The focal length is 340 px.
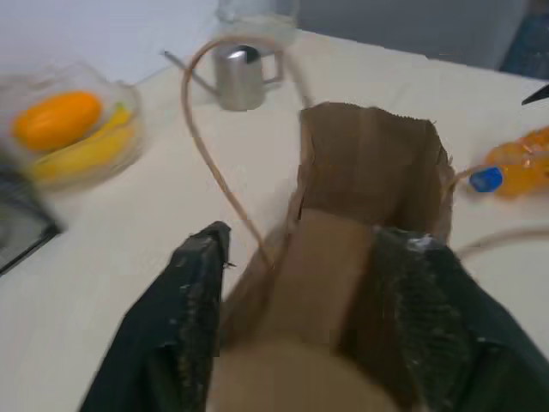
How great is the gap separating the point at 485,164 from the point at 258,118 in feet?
1.031

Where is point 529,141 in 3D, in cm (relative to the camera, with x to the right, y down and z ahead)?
(28.7, -7.6, 37.4)

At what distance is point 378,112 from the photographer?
0.255 m

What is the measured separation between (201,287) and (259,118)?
476 mm

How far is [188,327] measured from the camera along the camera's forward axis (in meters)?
0.063

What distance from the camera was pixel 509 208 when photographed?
375 millimetres

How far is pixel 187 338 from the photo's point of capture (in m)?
0.063

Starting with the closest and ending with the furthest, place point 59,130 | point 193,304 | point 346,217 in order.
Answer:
1. point 193,304
2. point 346,217
3. point 59,130

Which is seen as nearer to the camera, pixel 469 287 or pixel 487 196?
pixel 469 287

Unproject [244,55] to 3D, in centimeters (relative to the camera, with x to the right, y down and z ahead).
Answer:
(-4.4, -22.2, 48.7)

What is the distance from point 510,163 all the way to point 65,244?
0.499m

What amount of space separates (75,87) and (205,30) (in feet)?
1.117

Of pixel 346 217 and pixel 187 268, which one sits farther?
pixel 346 217

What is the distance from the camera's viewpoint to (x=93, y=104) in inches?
17.98

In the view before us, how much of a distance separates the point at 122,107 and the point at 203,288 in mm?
469

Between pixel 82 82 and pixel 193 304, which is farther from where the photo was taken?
pixel 82 82

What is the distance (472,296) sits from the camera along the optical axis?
6.6cm

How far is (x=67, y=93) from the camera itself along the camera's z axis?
1.504ft

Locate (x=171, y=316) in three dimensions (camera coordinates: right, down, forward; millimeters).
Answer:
(-19, 20, 63)

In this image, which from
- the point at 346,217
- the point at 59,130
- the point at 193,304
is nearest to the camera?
the point at 193,304

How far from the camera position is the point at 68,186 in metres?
0.429

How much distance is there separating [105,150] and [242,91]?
0.220 metres

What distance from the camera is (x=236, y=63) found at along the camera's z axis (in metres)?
0.493
